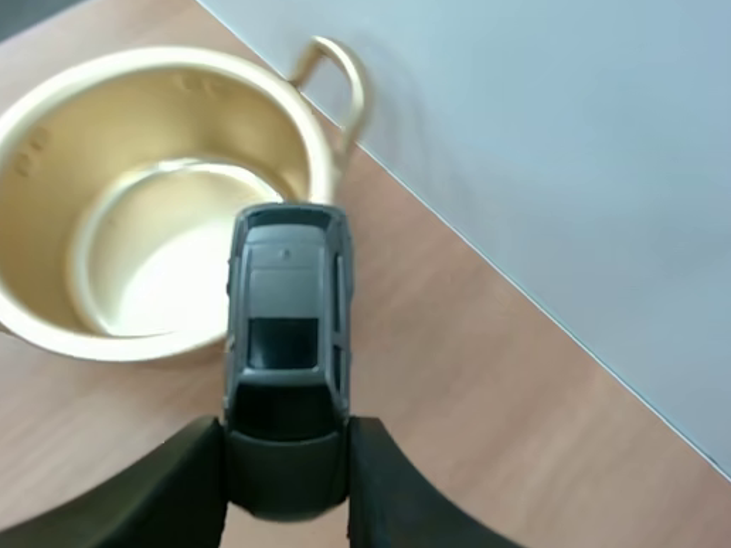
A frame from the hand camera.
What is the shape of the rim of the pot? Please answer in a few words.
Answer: Round, like a circle
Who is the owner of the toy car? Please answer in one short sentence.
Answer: The owner of the toy car cannot be determined from the photo.
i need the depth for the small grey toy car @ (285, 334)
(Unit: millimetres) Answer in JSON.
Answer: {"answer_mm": 109}
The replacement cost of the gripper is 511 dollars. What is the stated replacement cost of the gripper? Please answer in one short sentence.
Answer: The stated replacement cost of the gripper is 511 dollars.
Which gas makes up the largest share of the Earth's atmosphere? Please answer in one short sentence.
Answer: Nitrogen makes up the largest share of the Earth's atmosphere.
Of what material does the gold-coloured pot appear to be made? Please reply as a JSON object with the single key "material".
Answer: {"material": "metal"}
